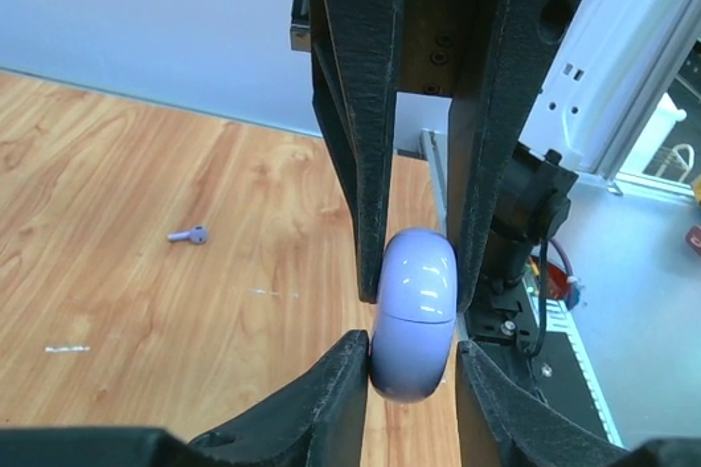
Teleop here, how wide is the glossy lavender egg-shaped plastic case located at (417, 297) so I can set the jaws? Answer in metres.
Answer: It's about 0.019 metres across.
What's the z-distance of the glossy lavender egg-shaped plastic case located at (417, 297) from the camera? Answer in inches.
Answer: That's 5.0 inches.
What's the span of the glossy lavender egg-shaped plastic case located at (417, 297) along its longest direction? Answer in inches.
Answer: I'd put the glossy lavender egg-shaped plastic case located at (417, 297) at 1.8 inches.
